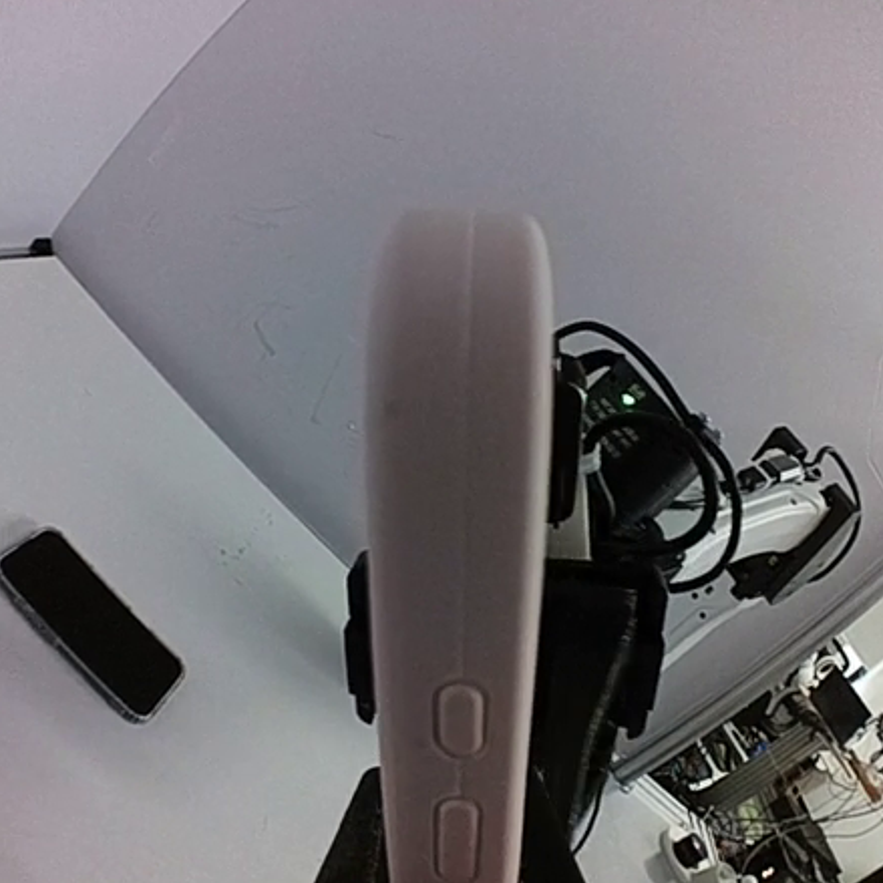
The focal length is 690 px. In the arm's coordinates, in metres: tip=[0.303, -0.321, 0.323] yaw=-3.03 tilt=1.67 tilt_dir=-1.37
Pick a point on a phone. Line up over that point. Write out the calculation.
Phone: at (55, 586)
Going straight down, the gripper lands: below the image
Error right in the image ≈ -0.108 m
Error up in the image ≈ 0.292 m
Image right, in the arm's axes = (cos(yaw), sin(yaw)) = (cos(-3.03), sin(-3.03)) = (-0.994, -0.111)
Image up, in the arm's axes = (-sin(yaw), cos(yaw)) = (0.111, -0.994)
Move = error right × image right + error up × image up = -0.108 × (-0.994, -0.111) + 0.292 × (0.111, -0.994) = (0.140, -0.278) m
Goal = tip + move = (0.303, -0.321) + (0.140, -0.278) = (0.443, -0.599) m
Distance to move = √(0.140² + (-0.278)²) = 0.311 m
Lined up to begin with (within 0.02 m)? 0.311 ≥ 0.02, so no
